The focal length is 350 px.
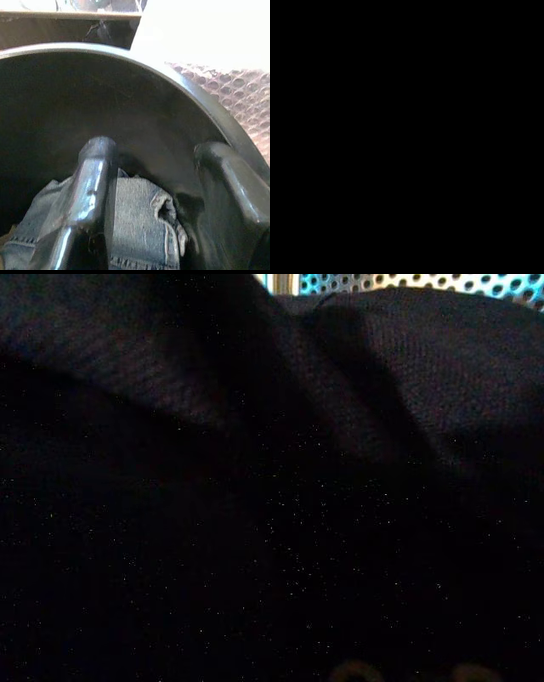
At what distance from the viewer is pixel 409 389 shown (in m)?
0.070

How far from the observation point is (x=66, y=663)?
0.054 m

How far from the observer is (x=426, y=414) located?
7.0cm

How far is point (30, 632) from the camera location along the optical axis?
52mm
